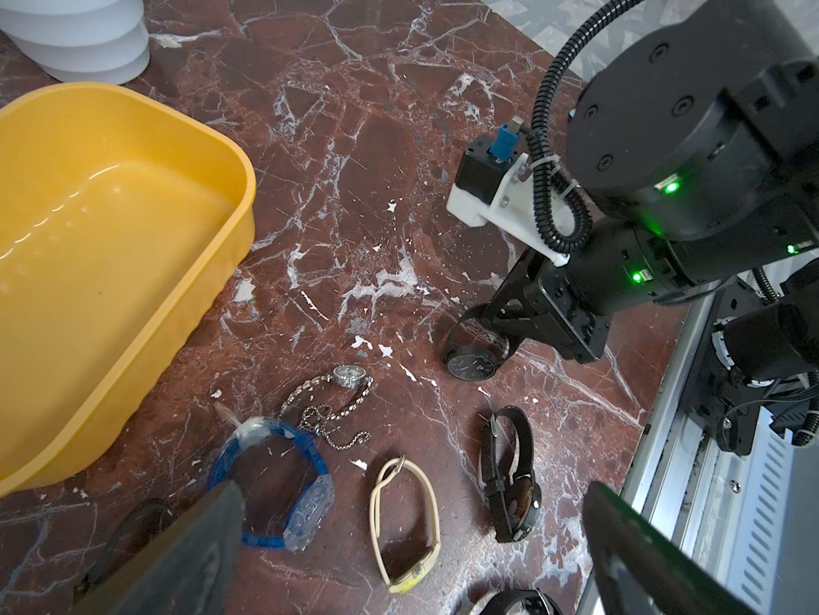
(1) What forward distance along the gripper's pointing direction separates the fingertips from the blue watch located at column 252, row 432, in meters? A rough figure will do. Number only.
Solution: 0.11
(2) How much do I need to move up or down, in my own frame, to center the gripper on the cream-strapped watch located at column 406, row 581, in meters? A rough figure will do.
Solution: down: 0.14
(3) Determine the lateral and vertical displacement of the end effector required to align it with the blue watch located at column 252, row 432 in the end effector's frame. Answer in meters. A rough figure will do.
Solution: left: 0.11, down: 0.08
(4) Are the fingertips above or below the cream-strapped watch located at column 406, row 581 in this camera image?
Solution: above
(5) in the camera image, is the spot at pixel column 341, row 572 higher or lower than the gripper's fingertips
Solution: lower
